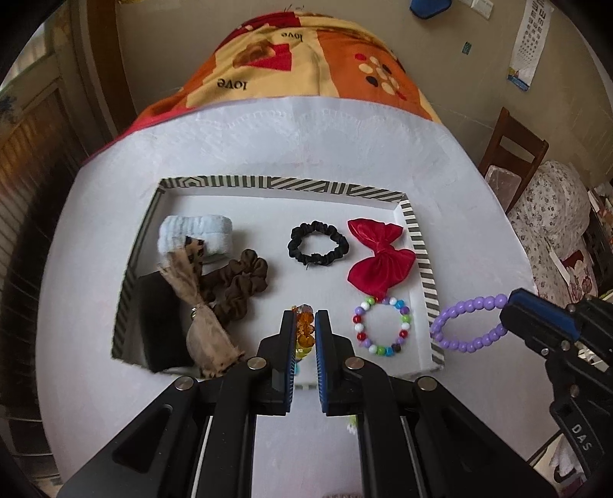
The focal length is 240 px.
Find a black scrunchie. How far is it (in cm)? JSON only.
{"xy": [305, 229], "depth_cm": 27.4}
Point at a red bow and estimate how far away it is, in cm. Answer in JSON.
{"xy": [373, 275], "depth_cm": 24.5}
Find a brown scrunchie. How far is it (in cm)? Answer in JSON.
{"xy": [243, 277], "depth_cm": 22.3}
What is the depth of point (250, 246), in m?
0.263
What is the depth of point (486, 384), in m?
0.212
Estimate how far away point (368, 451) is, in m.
0.043
